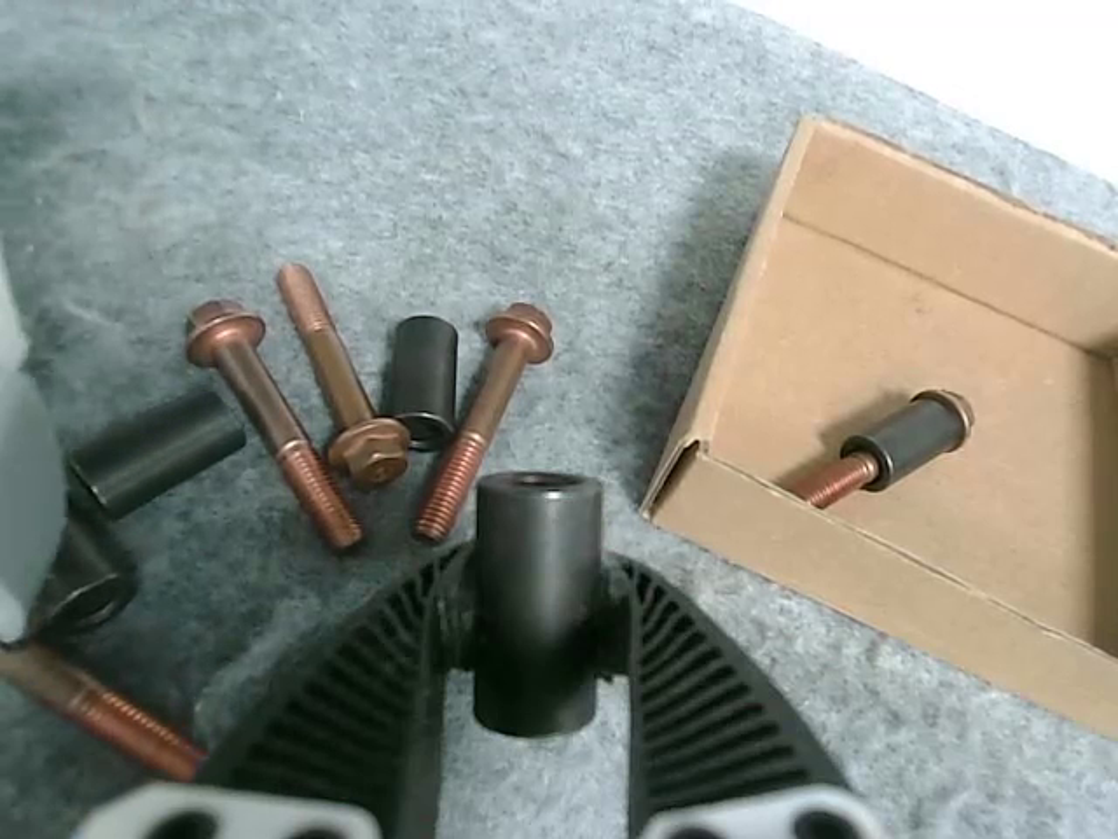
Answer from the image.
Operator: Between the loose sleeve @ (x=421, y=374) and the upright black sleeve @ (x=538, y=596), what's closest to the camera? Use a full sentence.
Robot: Between the loose sleeve @ (x=421, y=374) and the upright black sleeve @ (x=538, y=596), the one that comes first in depth is the upright black sleeve.
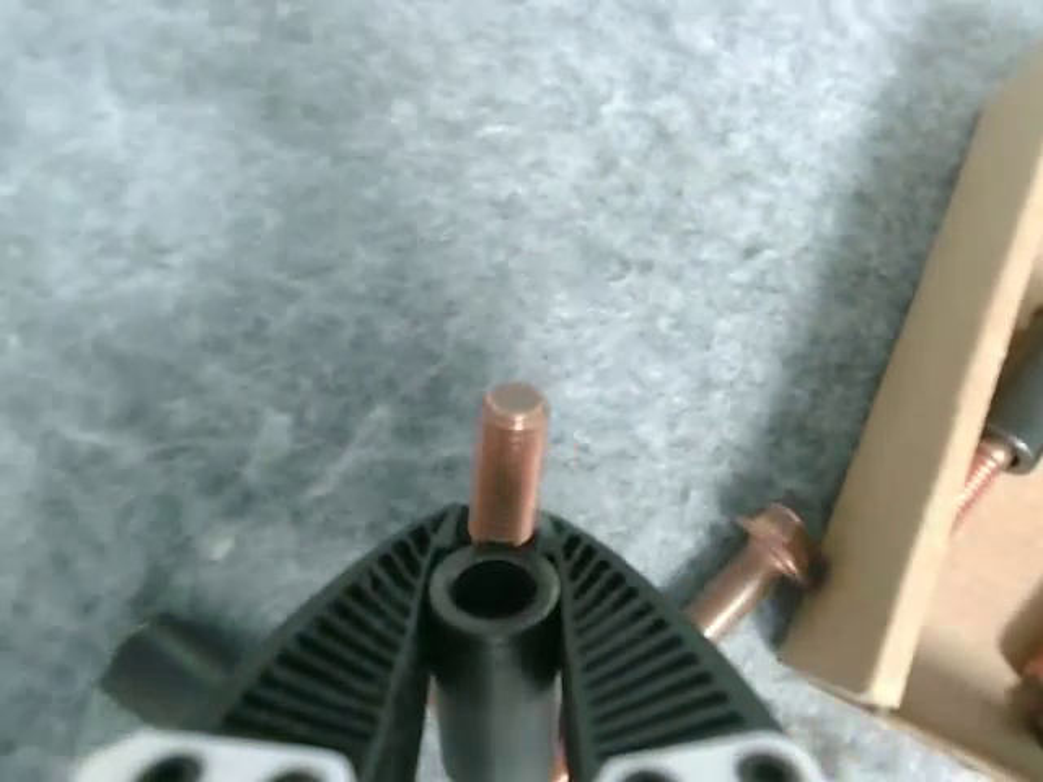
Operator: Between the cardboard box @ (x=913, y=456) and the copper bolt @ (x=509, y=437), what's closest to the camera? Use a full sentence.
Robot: Between the cardboard box @ (x=913, y=456) and the copper bolt @ (x=509, y=437), the one that comes first in depth is the copper bolt.
